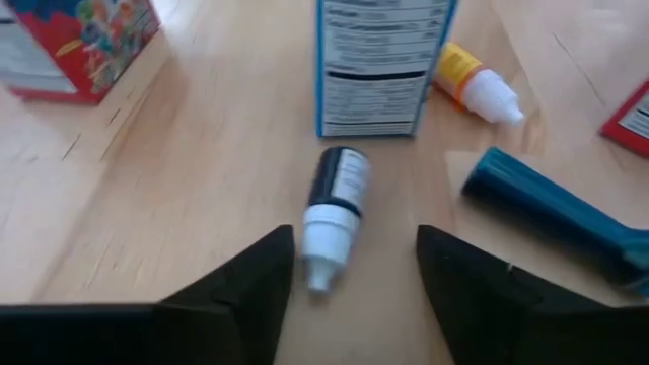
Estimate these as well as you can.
- What is the Euclidean distance between the surface at (129, 263) and the surface at (359, 35) in centimetres? Leave out the unit.
= 9.9
- What is the Euclidean distance between the surface at (457, 21) and the surface at (151, 259) in centimetres? Leave out the unit.
= 18.5
- What is the Euclidean distance between the surface at (526, 286) and the surface at (329, 102) in centimetres? Leave out the unit.
= 7.9
- Compute the depth of the surface at (129, 263) in camera coordinates. Use centimetres. Leave out the unit.
= 10.4
